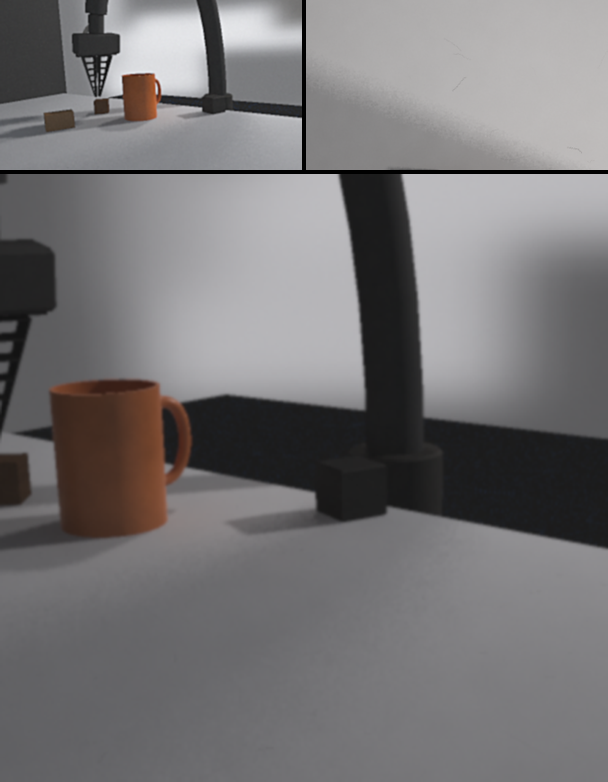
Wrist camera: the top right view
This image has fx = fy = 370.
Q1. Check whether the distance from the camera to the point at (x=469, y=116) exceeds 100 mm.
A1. yep

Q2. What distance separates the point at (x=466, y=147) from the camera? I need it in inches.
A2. ~7.6 in

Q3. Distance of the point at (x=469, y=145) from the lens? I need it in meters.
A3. ~0.193 m

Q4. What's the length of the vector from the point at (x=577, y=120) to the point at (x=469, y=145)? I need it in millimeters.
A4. ~58 mm

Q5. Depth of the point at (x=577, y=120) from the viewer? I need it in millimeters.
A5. ~197 mm

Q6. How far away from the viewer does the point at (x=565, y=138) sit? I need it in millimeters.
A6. ~196 mm

